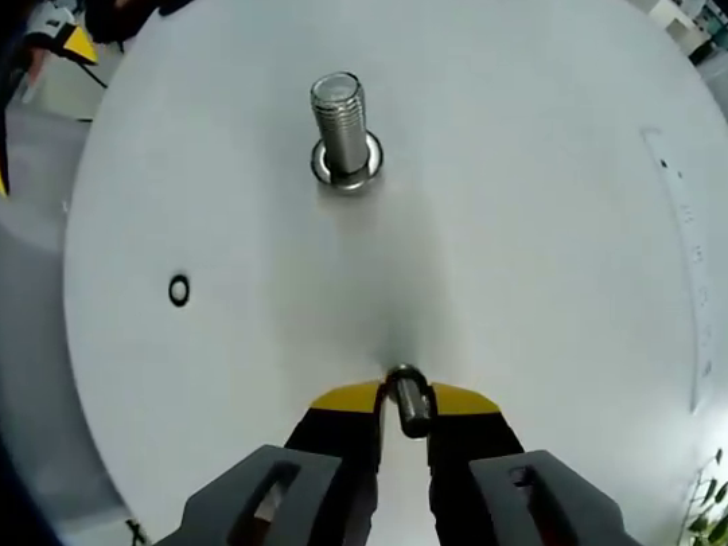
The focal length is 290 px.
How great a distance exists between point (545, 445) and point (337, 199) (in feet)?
0.63

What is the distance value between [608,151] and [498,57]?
11.6 centimetres

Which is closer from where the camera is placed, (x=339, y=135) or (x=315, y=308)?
(x=339, y=135)

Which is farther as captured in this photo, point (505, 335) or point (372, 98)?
point (372, 98)

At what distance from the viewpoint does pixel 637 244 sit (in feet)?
0.44

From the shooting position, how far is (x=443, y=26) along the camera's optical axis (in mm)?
166

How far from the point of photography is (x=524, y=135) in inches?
5.87

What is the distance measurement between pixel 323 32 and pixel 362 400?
0.25 m

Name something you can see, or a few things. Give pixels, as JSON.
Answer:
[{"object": "small steel bolt", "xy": [409, 394]}]

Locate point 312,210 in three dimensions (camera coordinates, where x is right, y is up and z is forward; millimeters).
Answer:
(-28, 33, 150)

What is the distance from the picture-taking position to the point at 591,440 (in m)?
0.12

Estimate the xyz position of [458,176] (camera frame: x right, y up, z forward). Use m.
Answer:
(0.052, 0.054, 0.148)

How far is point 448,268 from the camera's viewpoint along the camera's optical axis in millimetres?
142

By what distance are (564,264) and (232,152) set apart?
8.53 inches

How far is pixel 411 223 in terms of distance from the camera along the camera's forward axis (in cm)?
14.6

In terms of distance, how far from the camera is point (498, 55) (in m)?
0.16

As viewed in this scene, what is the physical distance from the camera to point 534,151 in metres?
0.15
